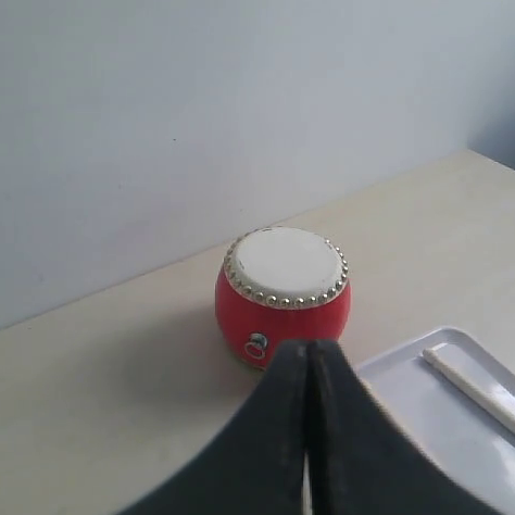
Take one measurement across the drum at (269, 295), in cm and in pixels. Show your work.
Real size ≈ 14.1 cm
Edges: (216, 316), (347, 265)
Size in pixels = sqrt((347 - 216)^2 + (316 - 265)^2) = 141 px
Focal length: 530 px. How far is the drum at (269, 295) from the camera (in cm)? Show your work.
Distance from the camera = focal length * real size / size in pixels = 530 * 14.1 / 141 = 53.0 cm
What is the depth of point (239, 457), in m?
0.072
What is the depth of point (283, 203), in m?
0.760
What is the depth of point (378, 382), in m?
0.552
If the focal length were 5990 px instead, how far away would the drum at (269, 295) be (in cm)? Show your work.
Distance from the camera = focal length * real size / size in pixels = 5990 * 14.1 / 141 = 599.0 cm
